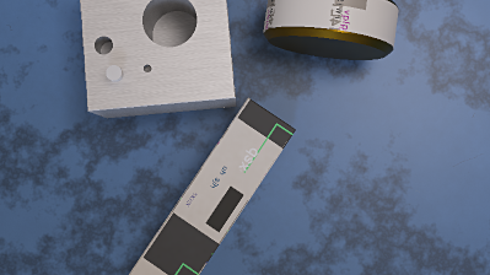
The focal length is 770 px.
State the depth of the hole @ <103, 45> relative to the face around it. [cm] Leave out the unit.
2.2
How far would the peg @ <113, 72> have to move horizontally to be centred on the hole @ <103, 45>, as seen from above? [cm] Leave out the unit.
2.0
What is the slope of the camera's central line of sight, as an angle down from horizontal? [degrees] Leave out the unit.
88
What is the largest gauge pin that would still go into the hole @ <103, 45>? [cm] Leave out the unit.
1.2
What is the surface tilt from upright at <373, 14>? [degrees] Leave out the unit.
58
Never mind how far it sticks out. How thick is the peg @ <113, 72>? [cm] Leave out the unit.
1.0
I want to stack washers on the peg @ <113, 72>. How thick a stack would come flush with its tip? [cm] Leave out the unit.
0.8
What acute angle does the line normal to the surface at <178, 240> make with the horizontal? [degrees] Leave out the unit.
90
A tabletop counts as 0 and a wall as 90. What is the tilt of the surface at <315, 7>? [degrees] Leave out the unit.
19
